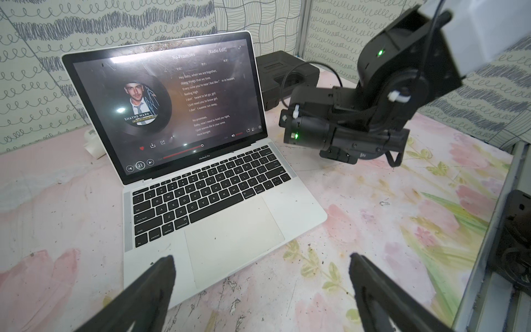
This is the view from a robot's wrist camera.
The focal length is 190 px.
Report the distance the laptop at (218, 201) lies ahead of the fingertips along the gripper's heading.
About 201mm.
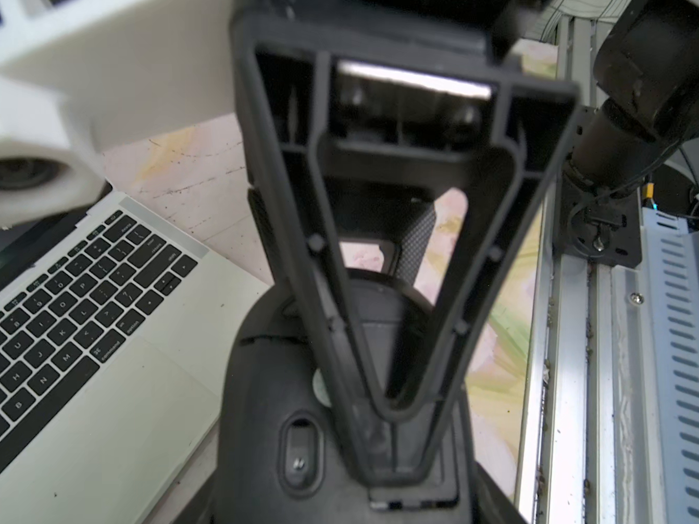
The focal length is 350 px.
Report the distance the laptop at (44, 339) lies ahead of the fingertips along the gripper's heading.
About 154mm.
